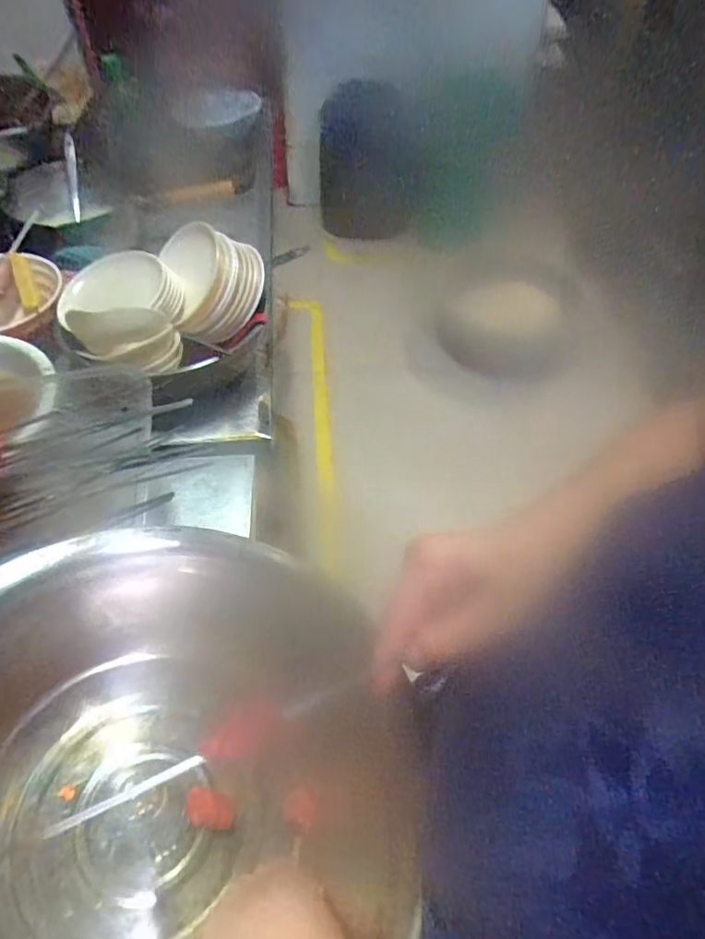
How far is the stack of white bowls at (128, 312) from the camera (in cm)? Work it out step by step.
Edge pixels: (56, 313), (182, 312)
Physical span ~ 16.4 cm
Apparent span = sqrt((182 - 56)**2 + (313 - 312)**2) = 126 px
Focal length ~ 540 px
Depth = focal length * physical span / apparent span = 540 * 16.4 / 126 = 70.3 cm
